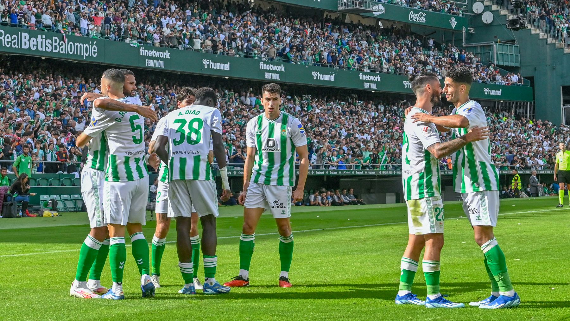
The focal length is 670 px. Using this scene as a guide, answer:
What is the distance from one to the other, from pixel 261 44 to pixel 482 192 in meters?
33.6

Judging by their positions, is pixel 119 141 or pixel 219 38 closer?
pixel 119 141

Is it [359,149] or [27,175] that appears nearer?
[27,175]

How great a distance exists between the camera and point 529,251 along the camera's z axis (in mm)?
11086

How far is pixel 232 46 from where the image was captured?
37531mm

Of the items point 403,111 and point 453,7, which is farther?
point 453,7

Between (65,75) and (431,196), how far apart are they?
95.9 ft

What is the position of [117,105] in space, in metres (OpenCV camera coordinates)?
(-1.72, -0.56, 6.87)

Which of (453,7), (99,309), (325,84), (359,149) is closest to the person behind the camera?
(99,309)

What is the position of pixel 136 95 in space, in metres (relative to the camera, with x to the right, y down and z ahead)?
(-1.65, -0.71, 7.42)

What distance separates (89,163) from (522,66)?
55.8 metres

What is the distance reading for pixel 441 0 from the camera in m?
54.7

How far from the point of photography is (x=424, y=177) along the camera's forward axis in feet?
21.5

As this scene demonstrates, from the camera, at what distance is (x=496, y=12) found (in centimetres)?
5766

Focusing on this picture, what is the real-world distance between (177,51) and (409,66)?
63.3 feet

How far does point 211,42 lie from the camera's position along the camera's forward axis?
36.2 meters

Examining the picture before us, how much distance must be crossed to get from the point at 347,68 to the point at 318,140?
35.6ft

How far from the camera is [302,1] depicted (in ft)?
140

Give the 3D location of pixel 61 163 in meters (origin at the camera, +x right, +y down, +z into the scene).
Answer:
(-7.85, 0.09, 23.56)

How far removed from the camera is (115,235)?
702 cm

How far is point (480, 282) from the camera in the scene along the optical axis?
8.00 m

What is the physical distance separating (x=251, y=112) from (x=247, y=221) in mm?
26900

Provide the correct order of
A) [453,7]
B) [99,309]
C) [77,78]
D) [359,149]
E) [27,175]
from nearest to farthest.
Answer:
[99,309] → [27,175] → [77,78] → [359,149] → [453,7]
